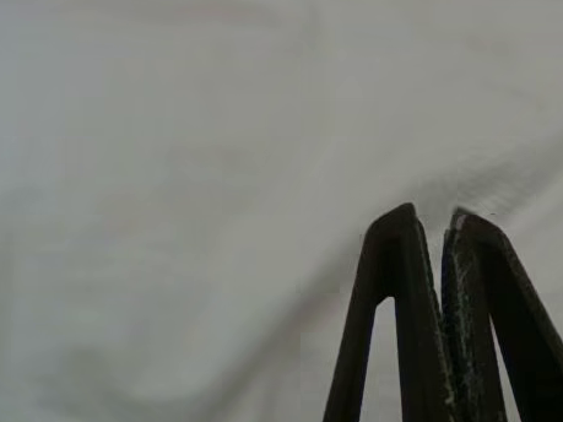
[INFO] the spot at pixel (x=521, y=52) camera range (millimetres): 361
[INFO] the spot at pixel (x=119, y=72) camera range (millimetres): 373
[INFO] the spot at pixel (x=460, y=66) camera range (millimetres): 360
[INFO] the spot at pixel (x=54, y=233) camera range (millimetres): 338
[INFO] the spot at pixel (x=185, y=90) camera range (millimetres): 367
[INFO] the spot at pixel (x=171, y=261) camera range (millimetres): 336
